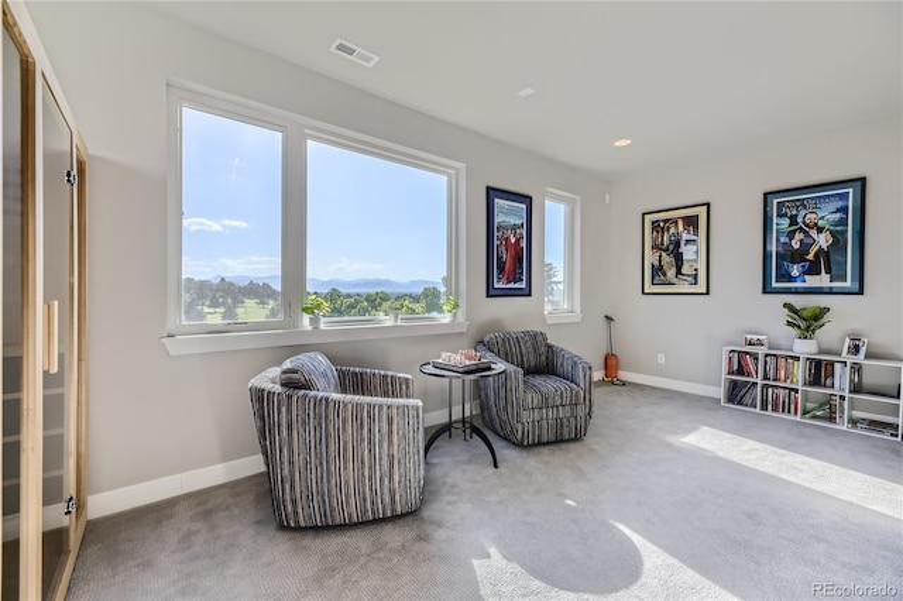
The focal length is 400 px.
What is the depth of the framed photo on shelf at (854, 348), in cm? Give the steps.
Edges: (842, 345), (867, 348)
Real size ≈ 21.5 cm
Apparent size = √((867 − 842)² + (348 − 345)²) = 25 px
Depth = focal length × real size / apparent size = 400 × 21.5 / 25 = 344.0 cm
